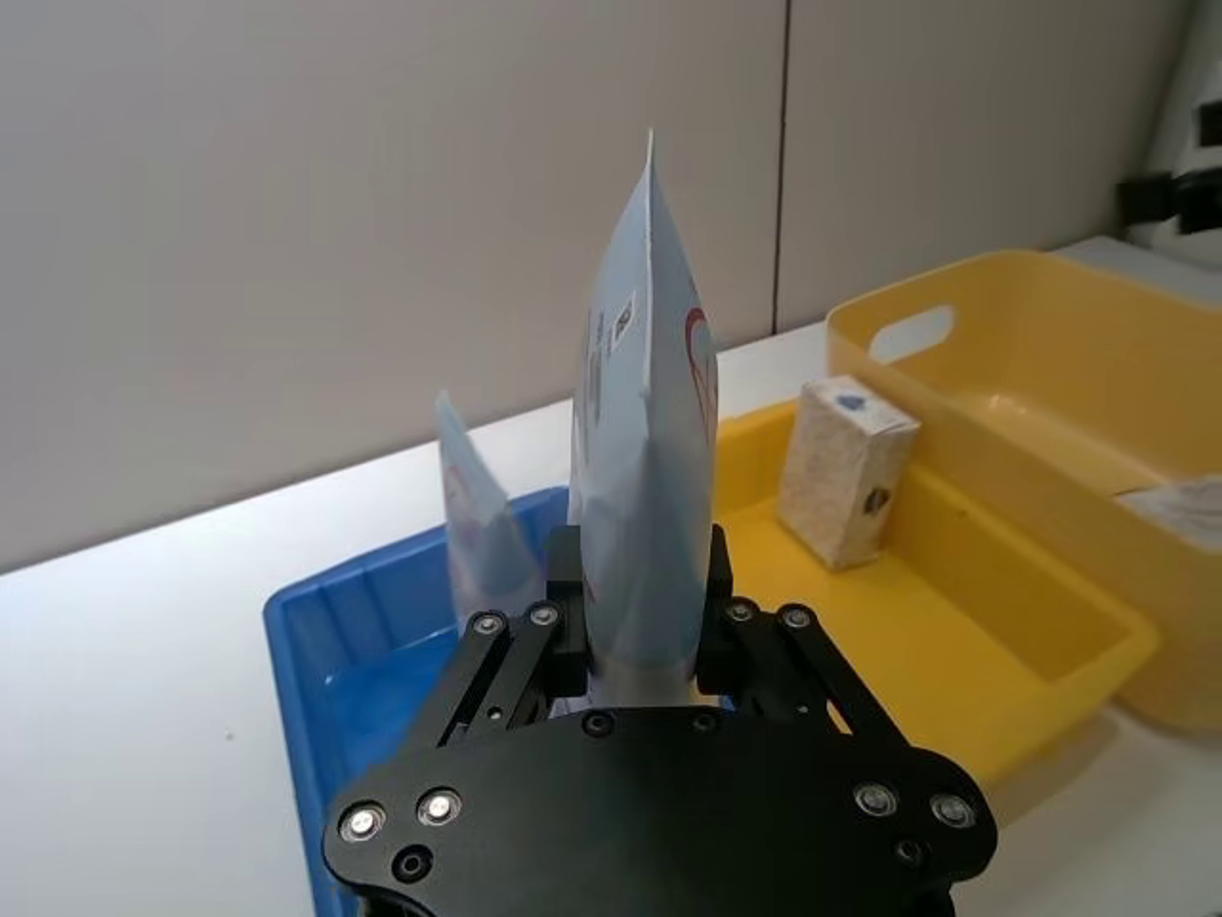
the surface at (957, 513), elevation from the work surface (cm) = 7.2
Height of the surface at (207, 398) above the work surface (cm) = 8.5
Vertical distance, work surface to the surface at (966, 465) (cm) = 9.8
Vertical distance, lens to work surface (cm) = 36.3
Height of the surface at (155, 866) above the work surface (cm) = 0.0
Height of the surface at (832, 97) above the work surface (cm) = 19.8
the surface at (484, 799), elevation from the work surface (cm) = 27.5
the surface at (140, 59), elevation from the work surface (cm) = 28.6
